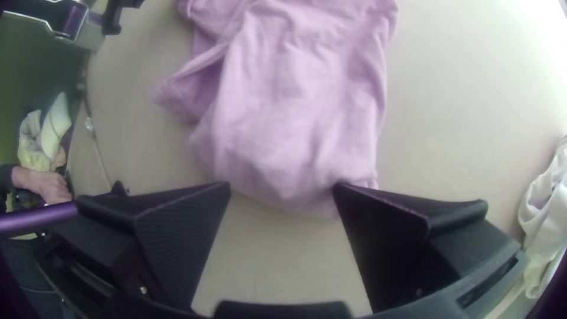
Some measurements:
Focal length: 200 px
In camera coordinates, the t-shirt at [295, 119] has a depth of 5in.
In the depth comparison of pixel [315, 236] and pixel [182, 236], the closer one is pixel [182, 236].
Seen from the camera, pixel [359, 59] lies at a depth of 5in.
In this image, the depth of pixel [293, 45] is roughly 5in.
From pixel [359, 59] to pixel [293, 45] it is 2in.
